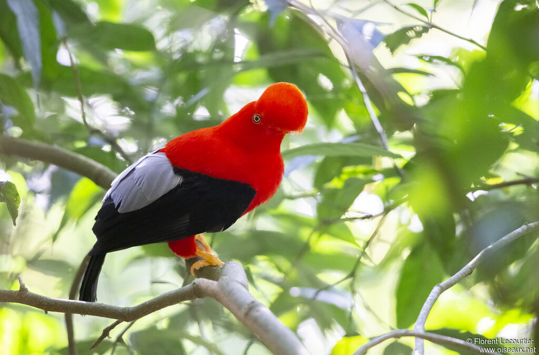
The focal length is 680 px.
[request] What's the depth of the green leaf located at (339, 150) in this frame? In metres, please.
[reply] ~0.752 m
[request] How far back from the lens is the red bird located at (197, 183)? In metres, please.
[reply] ~0.658 m
[request] Estimate the distance between the camera and the spot at (241, 169). In metres, please.
[reply] ~0.675 m
[request] In three-dimensional space, how far apart are the spot at (410, 80) and the red bird located at (197, 183)? In metres, please.
[reply] ~0.369 m
[request] Which one is less deep in the scene, the spot at (201, 269) or the spot at (410, 80)?
[reply] The spot at (201, 269)
[request] What is the depth value of the spot at (398, 15)? In metres, please.
[reply] ~0.821 m
